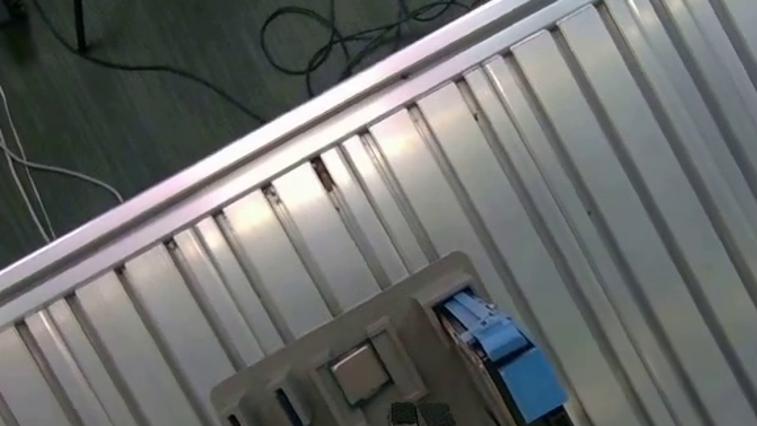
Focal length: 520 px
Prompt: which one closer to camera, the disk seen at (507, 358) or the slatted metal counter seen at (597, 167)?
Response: The disk

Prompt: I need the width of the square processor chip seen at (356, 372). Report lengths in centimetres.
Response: 3 centimetres

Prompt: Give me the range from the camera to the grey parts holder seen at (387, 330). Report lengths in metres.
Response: 0.36 metres

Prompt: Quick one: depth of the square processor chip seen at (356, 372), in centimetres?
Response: 36 centimetres

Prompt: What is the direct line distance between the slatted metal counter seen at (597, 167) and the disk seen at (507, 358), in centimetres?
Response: 22 centimetres

